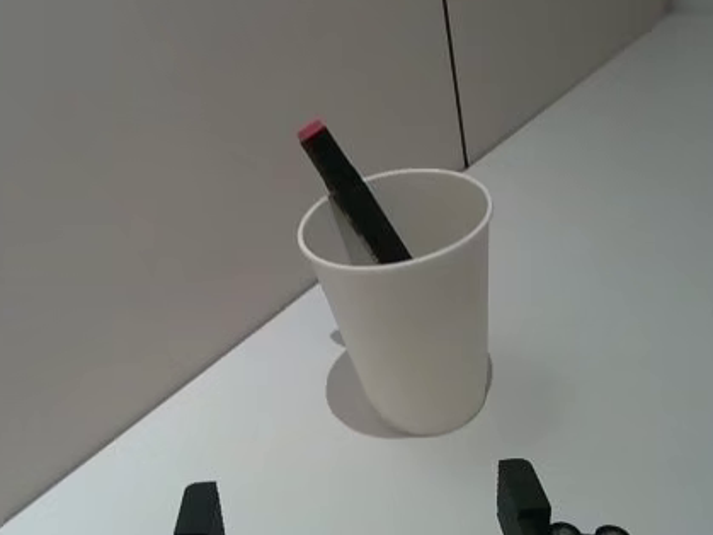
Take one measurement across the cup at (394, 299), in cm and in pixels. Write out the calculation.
Actual span ≈ 13.1 cm
Endpoints: (394, 171), (394, 426)
Apparent span = 426 − 171 = 255 px
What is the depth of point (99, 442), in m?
0.383
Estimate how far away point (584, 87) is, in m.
0.673
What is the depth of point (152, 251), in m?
0.379
